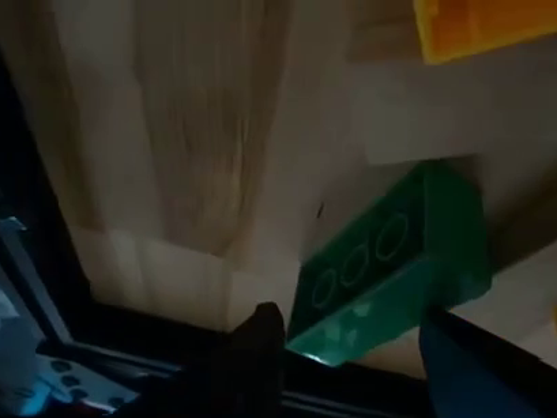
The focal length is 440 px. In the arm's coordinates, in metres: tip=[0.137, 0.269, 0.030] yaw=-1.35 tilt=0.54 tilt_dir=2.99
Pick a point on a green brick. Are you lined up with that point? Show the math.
Green brick: pixel (403, 264)
Going straight down, the gripper lands at: (368, 298)
Gap right in the image: about 0.007 m
Gap up in the image: about 0.014 m
Image right, in the arm's axes = (cos(yaw), sin(yaw)) = (cos(-1.35), sin(-1.35)) = (0.219, -0.976)
Image up, in the arm's axes = (-sin(yaw), cos(yaw)) = (0.976, 0.219)
Move = gap right * image right + gap up * image up = 0.007 * (0.219, -0.976) + 0.014 * (0.976, 0.219) = (0.015, -0.004) m
Goal = tip + move = (0.137, 0.269) + (0.015, -0.004) = (0.152, 0.265) m
Distance to move = sqrt(0.015^2 + (-0.004)^2) = 0.016 m
Lined up (within 0.02 m)? 0.016 < 0.02, so yes
